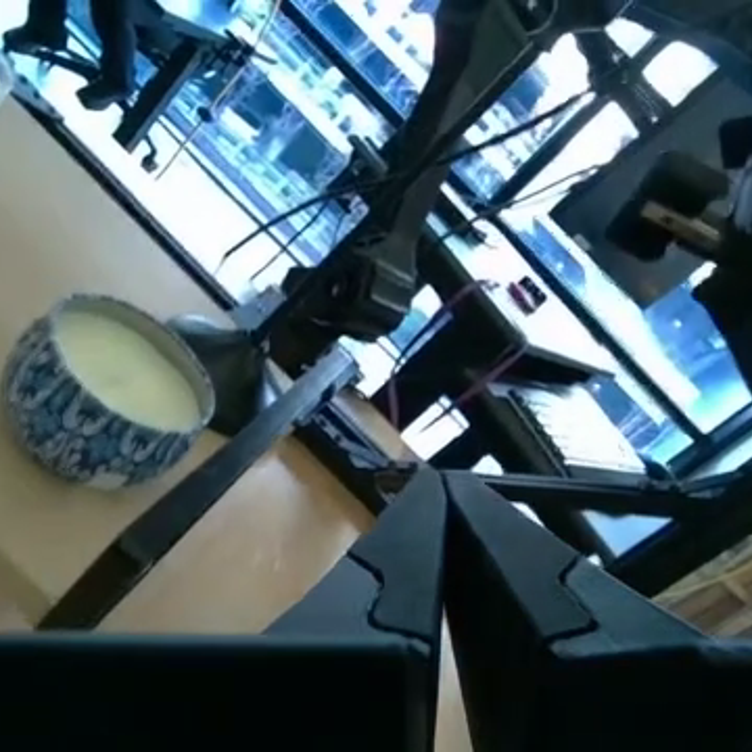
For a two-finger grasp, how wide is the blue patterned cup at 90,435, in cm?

Just about 5.8 cm.

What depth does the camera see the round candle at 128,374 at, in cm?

I'd say 21.6 cm.

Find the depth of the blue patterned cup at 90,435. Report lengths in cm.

About 19.1 cm from the camera.

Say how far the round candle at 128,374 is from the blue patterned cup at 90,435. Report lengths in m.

My estimate is 0.030 m.

